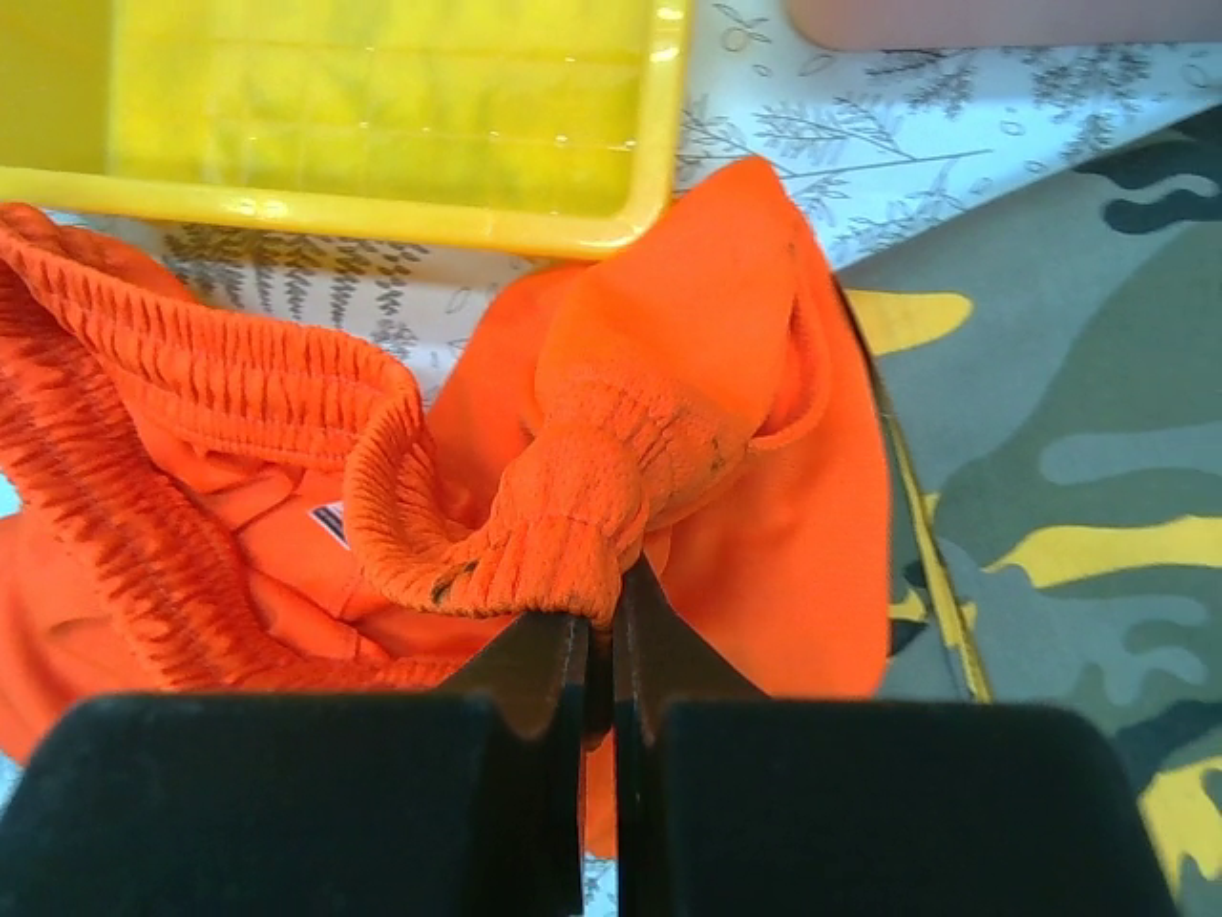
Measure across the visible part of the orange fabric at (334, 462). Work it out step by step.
Real size ≈ 24.4 cm
Opposite edges: (13, 482), (876, 429)
Size in pixels = √((876 − 13)² + (482 − 429)²) = 865 px
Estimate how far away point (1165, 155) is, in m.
0.213
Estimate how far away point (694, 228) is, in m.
0.199
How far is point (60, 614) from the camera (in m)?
0.245
